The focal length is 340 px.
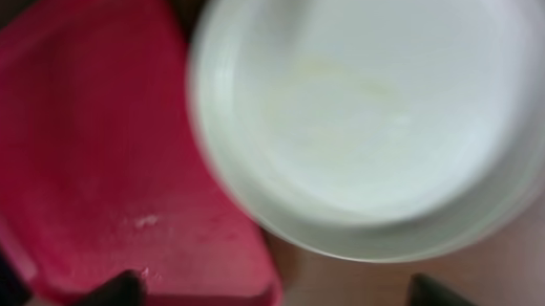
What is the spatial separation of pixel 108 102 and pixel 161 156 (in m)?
0.064

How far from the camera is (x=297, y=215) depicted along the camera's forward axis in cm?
24.2

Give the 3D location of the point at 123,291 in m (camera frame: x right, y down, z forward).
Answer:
(-0.037, 0.034, 0.083)

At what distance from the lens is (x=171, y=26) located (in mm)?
234

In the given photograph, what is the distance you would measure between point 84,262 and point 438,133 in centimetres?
41.6

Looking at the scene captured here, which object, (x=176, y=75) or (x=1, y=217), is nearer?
(x=176, y=75)

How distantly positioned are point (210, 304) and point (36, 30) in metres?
0.294

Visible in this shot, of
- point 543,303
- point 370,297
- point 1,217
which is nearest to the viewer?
point 543,303

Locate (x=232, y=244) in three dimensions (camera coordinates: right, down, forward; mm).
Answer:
(-35, 80, 294)

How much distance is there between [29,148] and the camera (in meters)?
0.363

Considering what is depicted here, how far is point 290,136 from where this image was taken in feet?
0.745

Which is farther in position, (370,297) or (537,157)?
(370,297)

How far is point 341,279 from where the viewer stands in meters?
0.259

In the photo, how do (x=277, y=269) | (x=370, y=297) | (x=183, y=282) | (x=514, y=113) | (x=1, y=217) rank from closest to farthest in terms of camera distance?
(x=514, y=113) → (x=370, y=297) → (x=277, y=269) → (x=183, y=282) → (x=1, y=217)

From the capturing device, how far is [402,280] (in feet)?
0.777

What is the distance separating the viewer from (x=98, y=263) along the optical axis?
0.399 meters

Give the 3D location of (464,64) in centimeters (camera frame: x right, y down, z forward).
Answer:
(9.8, -4.5, 17.4)

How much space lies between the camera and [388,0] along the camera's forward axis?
0.576ft

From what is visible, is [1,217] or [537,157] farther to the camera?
[1,217]

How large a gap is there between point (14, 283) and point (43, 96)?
308 millimetres

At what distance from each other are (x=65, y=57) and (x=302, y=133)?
0.712 feet

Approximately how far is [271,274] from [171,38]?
0.664 feet

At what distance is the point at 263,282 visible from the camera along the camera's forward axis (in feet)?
0.974
